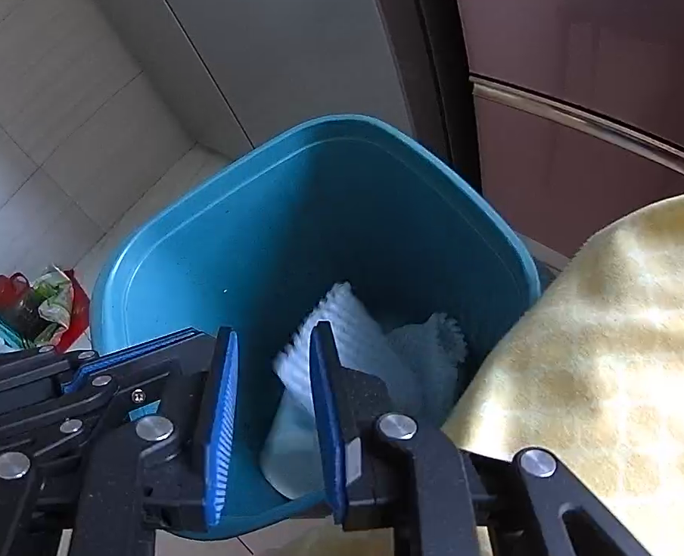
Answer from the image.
Do you think the spot at (228,249) or the spot at (275,42) is closer to the camera? Use a full sentence.
=> Between the spot at (228,249) and the spot at (275,42), the one more in the foreground is the spot at (228,249).
How far back from the lens is the spot at (90,185)? Tell me briefly.
=> The spot at (90,185) is at a depth of 48 inches.
How far back from the lens is the spot at (345,230)? Tell me briefly.
=> The depth of the spot at (345,230) is 13 inches.
Where along the depth axis is the spot at (90,133), counting from the camera? Tell me briefly.
=> The spot at (90,133) sits 45 inches from the camera.
Estimate how far from the lens the spot at (248,385) is. Use a full sentence.
=> The camera is separated from the spot at (248,385) by 14 inches.
Judge whether the spot at (97,482) lies more than 1 inch away from the camera.
=> Yes
